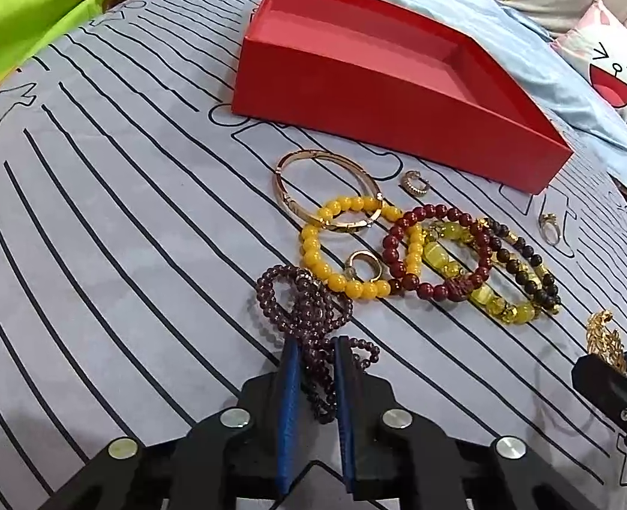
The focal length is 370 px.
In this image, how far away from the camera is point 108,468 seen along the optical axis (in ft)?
0.191

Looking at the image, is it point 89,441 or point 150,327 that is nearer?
point 89,441

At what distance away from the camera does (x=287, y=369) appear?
10.2 centimetres

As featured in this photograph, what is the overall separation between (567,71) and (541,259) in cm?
92.7

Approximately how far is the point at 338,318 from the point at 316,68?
0.129 metres

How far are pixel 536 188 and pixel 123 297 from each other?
0.927 ft

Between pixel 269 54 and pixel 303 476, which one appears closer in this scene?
pixel 303 476

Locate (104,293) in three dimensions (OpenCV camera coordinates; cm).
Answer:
(-7.9, 1.5, 12.3)

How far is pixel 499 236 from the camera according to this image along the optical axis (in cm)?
21.2

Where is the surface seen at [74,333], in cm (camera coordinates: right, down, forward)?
(-8.6, 2.8, 11.1)

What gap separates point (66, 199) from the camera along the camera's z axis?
139mm

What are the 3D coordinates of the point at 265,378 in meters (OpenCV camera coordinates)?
(-0.013, 0.035, 0.099)

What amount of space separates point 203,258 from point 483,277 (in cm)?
13.1

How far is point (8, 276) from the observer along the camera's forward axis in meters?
0.110

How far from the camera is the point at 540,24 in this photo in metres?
0.977

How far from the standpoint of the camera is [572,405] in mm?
152

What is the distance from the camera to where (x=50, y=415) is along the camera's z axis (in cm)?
9.1

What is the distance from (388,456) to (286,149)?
0.167 m

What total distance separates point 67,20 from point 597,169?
2.105 feet

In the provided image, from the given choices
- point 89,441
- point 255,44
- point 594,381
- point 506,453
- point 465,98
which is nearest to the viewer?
point 506,453

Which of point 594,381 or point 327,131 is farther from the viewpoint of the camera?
point 327,131

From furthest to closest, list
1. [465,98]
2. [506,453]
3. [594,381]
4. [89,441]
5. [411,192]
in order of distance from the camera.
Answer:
[465,98]
[411,192]
[594,381]
[89,441]
[506,453]

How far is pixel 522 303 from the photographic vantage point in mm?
185
